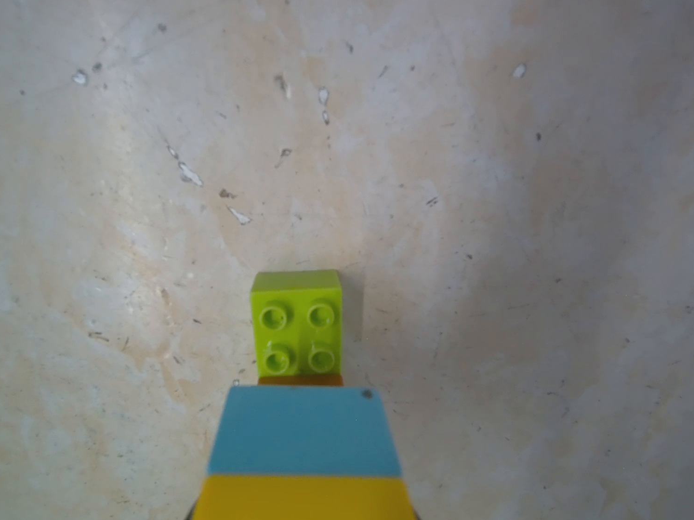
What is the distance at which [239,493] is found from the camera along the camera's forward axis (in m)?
0.052

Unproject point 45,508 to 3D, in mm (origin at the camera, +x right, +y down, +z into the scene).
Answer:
(-161, 124, 143)

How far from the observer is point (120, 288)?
11.5 cm

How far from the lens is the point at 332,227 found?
4.76 inches

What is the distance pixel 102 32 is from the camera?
0.092 m

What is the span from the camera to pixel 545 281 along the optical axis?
14.2cm

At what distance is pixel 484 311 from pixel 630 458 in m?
0.120

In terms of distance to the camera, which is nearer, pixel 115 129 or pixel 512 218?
pixel 115 129

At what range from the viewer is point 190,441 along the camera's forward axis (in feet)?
0.465

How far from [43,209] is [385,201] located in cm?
12.8

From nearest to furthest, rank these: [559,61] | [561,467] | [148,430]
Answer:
[559,61]
[148,430]
[561,467]

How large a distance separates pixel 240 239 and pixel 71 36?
0.081m

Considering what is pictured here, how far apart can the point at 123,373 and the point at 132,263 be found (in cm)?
5.0

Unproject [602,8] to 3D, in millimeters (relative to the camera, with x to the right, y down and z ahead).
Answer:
(80, -75, 114)

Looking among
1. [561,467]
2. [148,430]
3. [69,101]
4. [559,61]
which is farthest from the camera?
[561,467]

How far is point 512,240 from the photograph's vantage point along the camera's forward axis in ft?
0.439

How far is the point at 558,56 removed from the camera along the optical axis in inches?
4.57

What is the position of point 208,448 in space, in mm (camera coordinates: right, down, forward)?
(-69, 87, 144)

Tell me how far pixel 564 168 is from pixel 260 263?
0.119 metres

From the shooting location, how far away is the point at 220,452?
0.057 m

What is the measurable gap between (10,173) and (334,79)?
4.73 inches

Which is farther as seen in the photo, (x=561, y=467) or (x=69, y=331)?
(x=561, y=467)

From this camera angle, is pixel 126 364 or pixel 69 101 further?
pixel 126 364
